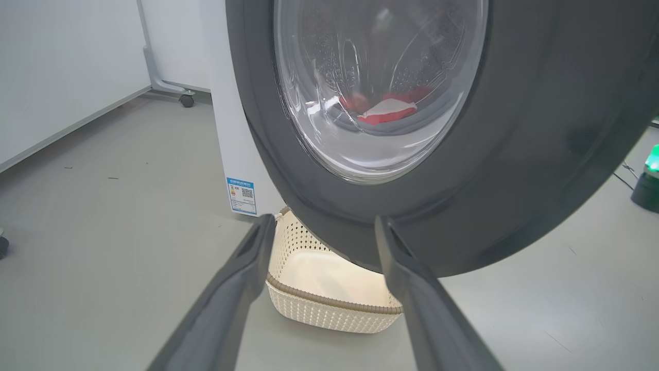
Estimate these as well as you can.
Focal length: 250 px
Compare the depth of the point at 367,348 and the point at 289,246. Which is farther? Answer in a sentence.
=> It's the point at 289,246.
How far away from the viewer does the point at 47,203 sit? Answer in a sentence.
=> It's about 62.9 cm away.
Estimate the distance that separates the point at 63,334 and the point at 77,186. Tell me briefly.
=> Just about 46.2 cm.
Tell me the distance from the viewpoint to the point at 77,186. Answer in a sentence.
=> I'd say 69.1 cm.
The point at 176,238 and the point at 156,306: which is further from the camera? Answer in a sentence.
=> The more distant is the point at 176,238.
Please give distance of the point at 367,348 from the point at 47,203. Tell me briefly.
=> 87.6 cm or so.
